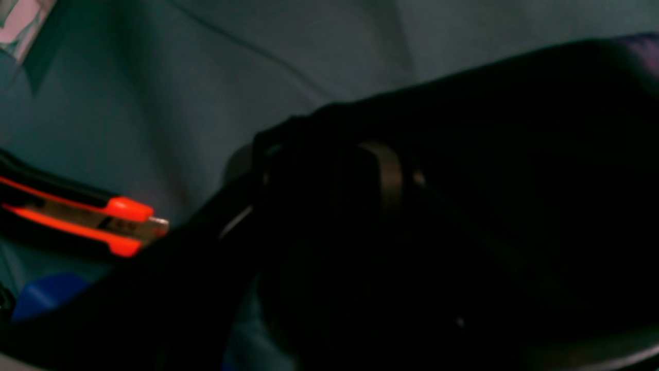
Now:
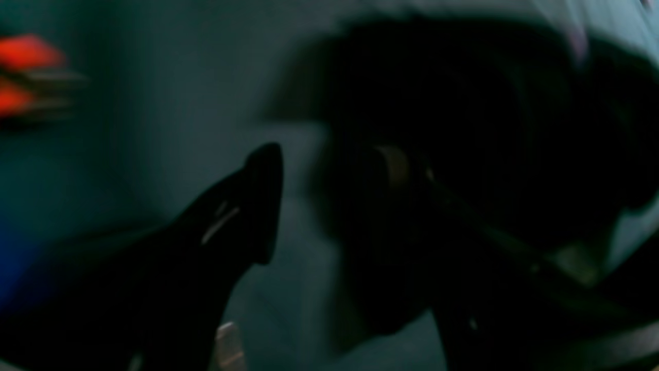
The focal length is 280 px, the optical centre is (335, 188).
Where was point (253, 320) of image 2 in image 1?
out of view
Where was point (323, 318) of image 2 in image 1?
out of view
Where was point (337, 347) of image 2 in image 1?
out of view
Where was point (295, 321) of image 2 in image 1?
out of view
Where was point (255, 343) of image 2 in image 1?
out of view
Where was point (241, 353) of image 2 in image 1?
out of view
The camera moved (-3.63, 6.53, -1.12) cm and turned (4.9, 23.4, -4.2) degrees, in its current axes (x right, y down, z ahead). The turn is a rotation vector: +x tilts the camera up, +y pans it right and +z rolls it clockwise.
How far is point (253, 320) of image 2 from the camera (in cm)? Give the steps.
Match in image 1: out of view, so can't triangulate
Estimated depth: about 15.2 cm
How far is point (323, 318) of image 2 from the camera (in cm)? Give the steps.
Match in image 1: out of view, so can't triangulate
Estimated depth: about 16.8 cm
